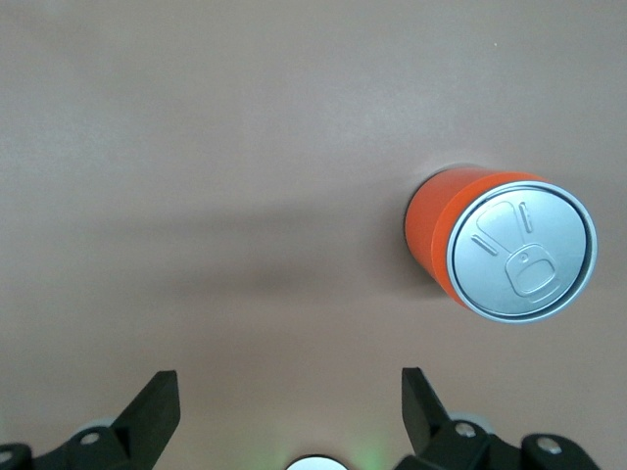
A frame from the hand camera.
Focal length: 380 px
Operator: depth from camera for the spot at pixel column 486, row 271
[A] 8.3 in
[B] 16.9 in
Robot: B
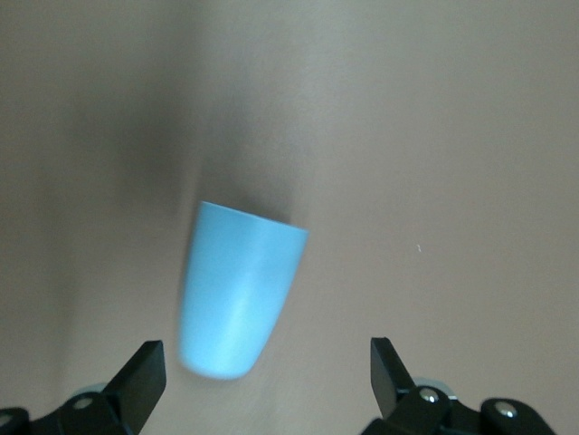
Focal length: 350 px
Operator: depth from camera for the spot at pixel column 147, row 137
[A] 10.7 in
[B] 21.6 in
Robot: A
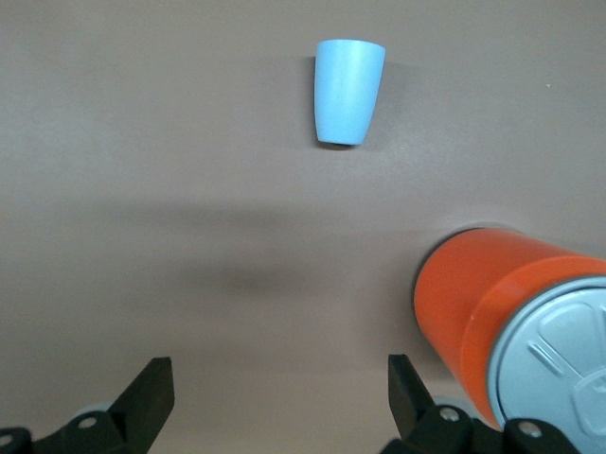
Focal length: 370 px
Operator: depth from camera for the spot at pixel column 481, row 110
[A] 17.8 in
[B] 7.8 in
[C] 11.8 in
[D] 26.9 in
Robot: A
